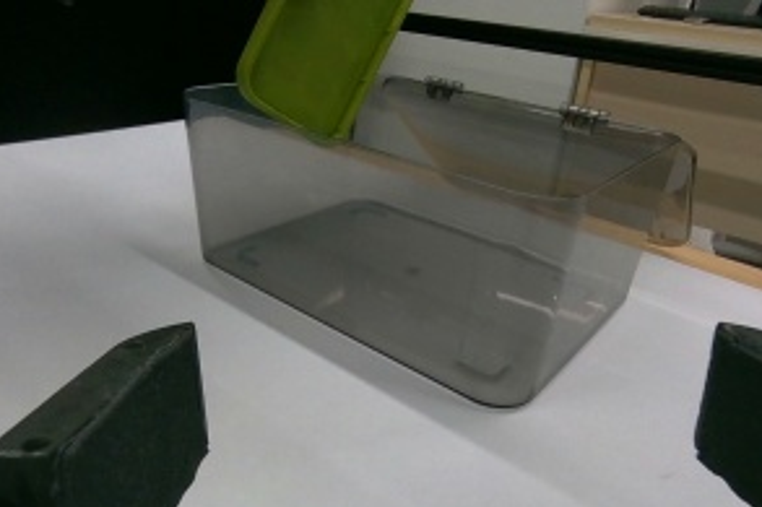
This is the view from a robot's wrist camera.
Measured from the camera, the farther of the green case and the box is the green case.
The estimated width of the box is 244 mm.
